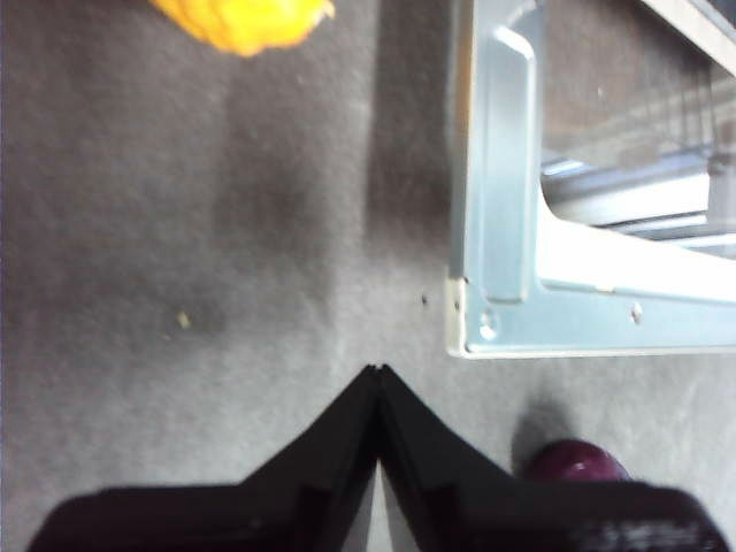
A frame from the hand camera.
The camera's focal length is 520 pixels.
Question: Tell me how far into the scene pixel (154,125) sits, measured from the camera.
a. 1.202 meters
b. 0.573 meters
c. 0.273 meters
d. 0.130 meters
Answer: d

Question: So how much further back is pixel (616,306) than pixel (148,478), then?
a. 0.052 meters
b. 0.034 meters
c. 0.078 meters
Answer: b

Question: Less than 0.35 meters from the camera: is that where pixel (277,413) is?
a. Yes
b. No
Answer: a

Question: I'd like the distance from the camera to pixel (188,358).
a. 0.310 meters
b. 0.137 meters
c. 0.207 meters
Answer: b

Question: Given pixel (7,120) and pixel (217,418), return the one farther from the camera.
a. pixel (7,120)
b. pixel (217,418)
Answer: b

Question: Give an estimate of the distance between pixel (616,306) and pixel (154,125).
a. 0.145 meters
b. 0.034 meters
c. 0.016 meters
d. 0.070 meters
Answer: a

